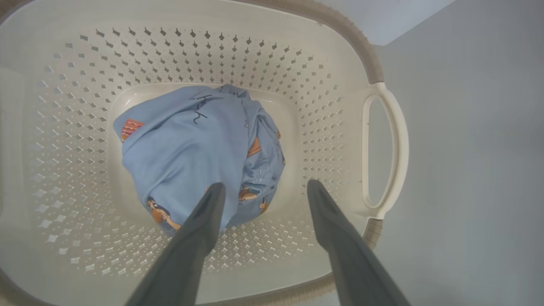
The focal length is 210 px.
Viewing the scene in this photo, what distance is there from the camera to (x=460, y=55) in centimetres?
43.0

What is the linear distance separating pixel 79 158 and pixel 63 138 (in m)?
0.03

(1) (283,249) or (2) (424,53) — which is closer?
(1) (283,249)

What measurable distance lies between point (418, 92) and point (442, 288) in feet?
1.25

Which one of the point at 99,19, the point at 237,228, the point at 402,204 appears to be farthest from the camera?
the point at 402,204

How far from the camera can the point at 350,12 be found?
0.24 m

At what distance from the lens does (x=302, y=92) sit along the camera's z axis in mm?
255

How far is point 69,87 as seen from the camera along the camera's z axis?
196 mm

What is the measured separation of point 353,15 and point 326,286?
0.28m

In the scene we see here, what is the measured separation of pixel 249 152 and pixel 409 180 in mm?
334

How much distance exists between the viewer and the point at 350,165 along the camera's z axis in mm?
203

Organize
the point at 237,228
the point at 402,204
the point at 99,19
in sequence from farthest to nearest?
the point at 402,204, the point at 237,228, the point at 99,19

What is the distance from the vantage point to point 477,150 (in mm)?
432

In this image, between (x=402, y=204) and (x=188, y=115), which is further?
(x=402, y=204)

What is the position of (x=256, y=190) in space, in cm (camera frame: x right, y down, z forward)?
(-1.6, 3.8, 21.2)

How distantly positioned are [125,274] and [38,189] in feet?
0.33

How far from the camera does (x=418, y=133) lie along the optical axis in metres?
0.39

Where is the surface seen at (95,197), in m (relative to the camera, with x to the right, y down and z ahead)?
(-0.193, 0.049, 0.225)

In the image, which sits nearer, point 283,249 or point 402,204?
point 283,249

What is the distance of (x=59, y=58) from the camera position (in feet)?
0.58

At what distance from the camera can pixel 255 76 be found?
263 millimetres

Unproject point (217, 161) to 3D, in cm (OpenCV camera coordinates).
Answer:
(-4.6, 0.8, 18.1)

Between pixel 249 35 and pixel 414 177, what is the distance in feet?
1.22
